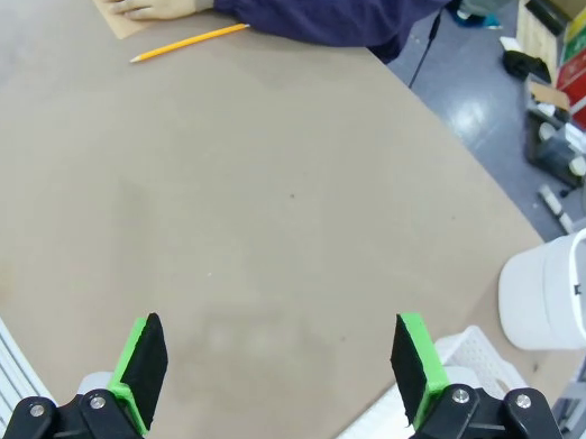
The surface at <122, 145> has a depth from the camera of 0.45 meters.
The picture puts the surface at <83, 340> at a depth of 0.39 meters.
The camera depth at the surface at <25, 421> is 0.08 meters.
